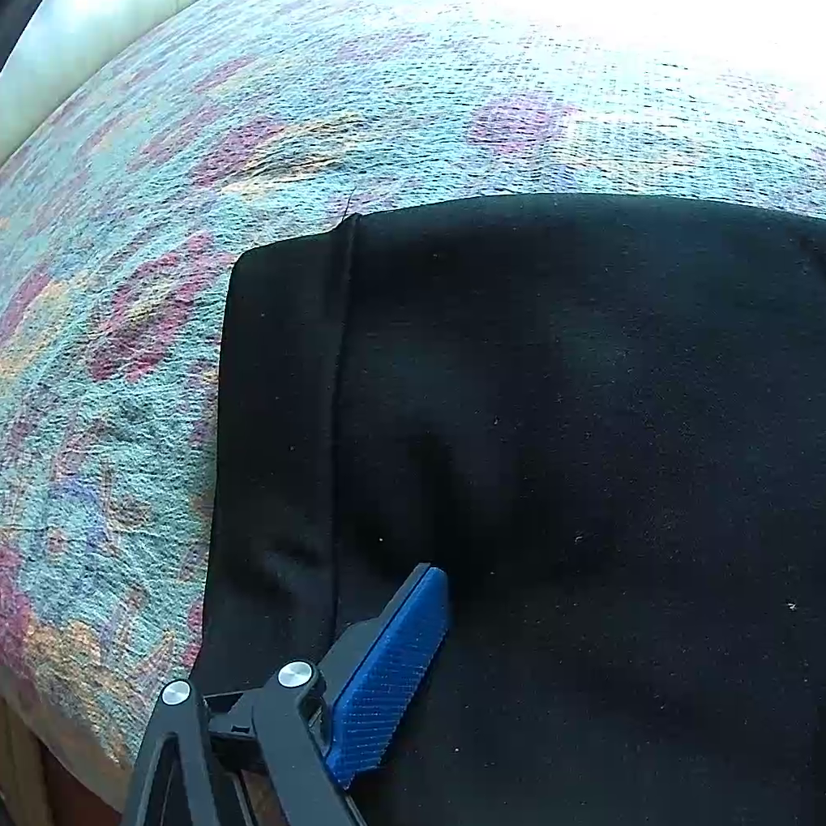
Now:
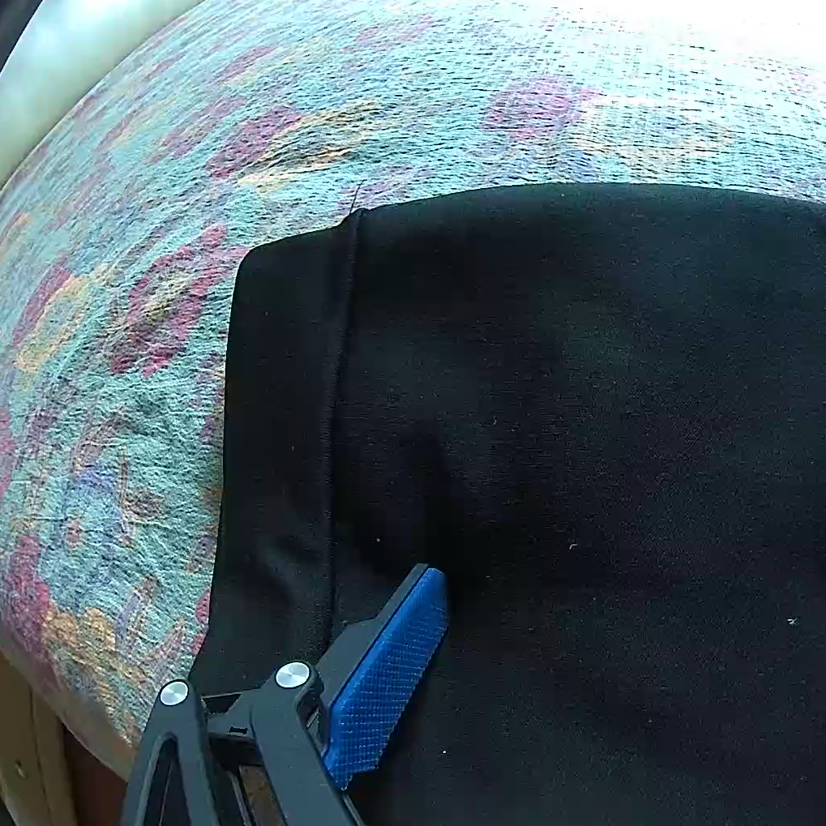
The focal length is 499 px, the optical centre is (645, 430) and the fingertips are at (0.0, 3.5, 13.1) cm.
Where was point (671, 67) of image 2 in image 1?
[646, 85]
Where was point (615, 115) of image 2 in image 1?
[595, 130]
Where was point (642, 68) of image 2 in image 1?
[618, 85]
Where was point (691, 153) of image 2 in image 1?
[669, 167]
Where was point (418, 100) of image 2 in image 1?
[402, 113]
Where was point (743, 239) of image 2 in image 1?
[727, 248]
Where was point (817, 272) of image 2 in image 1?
[797, 278]
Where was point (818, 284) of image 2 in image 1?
[798, 290]
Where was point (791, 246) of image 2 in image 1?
[772, 254]
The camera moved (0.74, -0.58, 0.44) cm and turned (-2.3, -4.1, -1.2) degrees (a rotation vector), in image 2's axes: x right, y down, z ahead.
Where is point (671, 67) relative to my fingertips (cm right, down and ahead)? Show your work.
Match in image 1: (646, 85)
Lens distortion: too large to triangulate
Estimated depth ~ 22.7 cm
Right of the camera ~ 1.5 cm
Down from the camera ~ -20.5 cm
Offset = (right, down, depth) - fingertips = (1.5, -20.5, 22.7) - (0.0, 3.5, 13.1) = (1.5, -24.0, 9.6) cm
Would closing now pinch that exact spot? no
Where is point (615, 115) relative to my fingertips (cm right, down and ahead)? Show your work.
Match in image 1: (595, 130)
Lens distortion: too large to triangulate
Estimated depth ~ 19.2 cm
Right of the camera ~ -1.3 cm
Down from the camera ~ -14.2 cm
Offset = (right, down, depth) - fingertips = (-1.3, -14.2, 19.2) - (0.0, 3.5, 13.1) = (-1.3, -17.7, 6.1) cm
Would closing now pinch that exact spot? no
